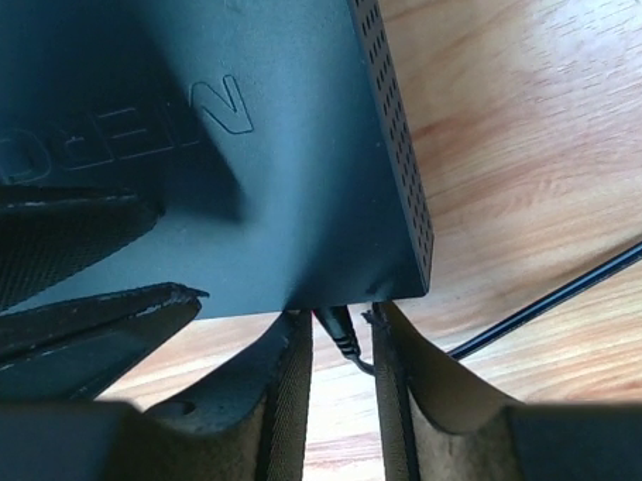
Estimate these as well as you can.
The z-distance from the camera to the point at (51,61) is 0.103 m.
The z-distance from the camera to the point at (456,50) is 0.111 m.
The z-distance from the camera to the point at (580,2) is 0.101 m.
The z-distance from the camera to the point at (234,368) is 0.094 m.
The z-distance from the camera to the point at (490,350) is 0.154 m.
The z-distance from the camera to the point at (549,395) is 0.159 m.
